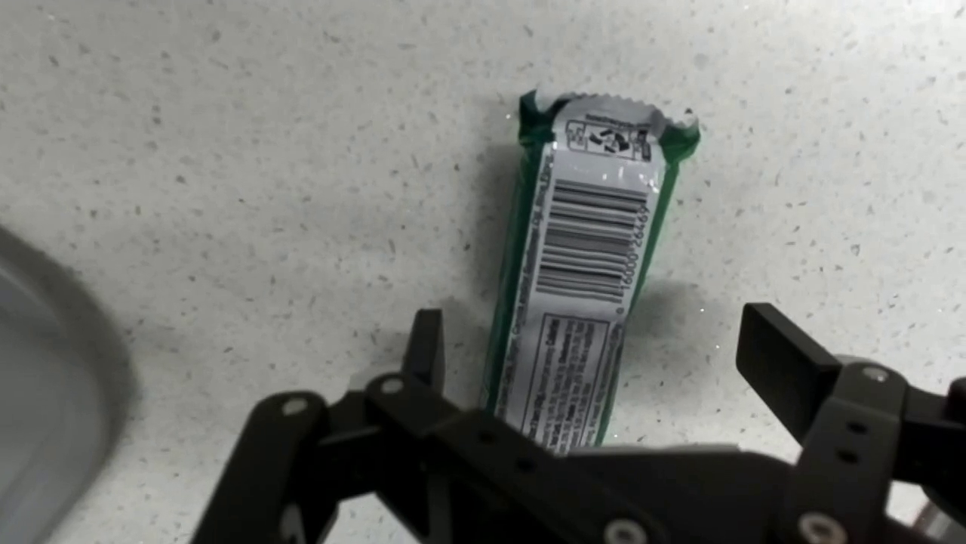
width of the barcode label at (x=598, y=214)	3 cm
